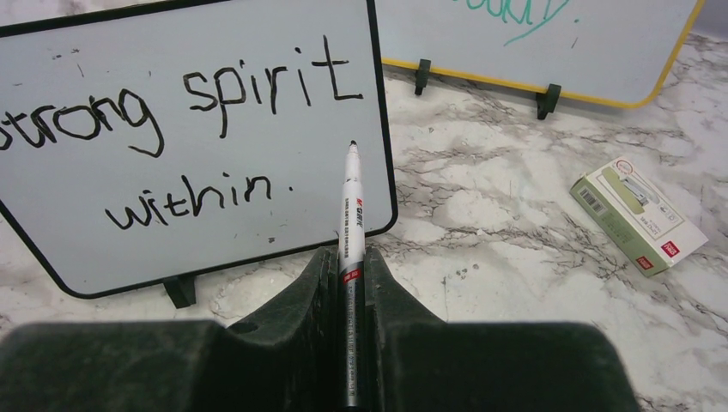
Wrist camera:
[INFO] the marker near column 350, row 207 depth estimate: 15.1 cm.
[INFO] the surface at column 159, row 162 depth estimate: 27.8 cm.
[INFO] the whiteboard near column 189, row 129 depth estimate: 27.0 cm.
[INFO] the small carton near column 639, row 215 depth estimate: 35.3 cm.
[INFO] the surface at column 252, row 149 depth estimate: 28.8 cm.
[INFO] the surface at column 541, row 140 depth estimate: 43.0 cm.
